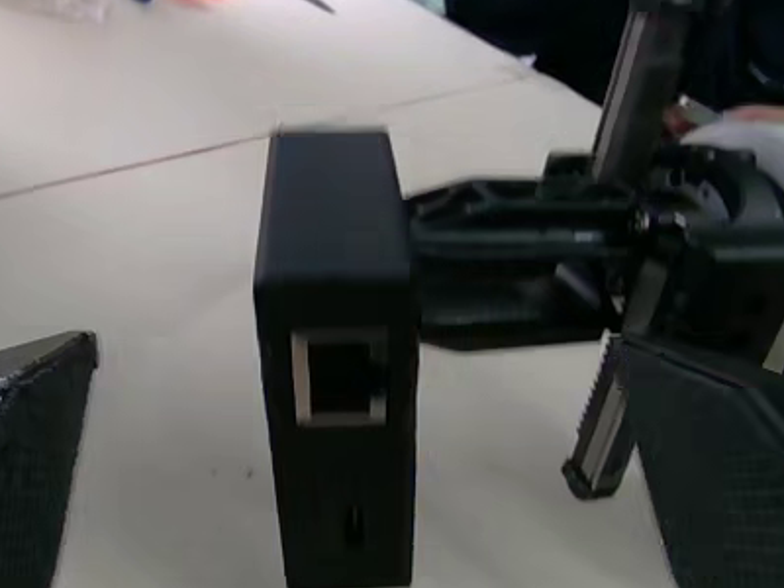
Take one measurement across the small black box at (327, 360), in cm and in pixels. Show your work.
Actual size ≈ 2.1 cm
Edge pixels: (262, 363), (418, 356)
Size in pixels = √((418 - 262)² + (363 - 356)²) = 156 px
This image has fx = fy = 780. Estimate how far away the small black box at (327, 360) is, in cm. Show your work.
Depth = focal length · actual size / size in pixels = 780 · 2.1 / 156 = 10.5 cm
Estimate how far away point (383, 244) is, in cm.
10.5
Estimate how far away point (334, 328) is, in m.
0.103
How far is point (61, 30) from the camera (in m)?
0.445
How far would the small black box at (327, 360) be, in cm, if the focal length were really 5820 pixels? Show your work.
Depth = focal length · actual size / size in pixels = 5820 · 2.1 / 156 = 78.3 cm
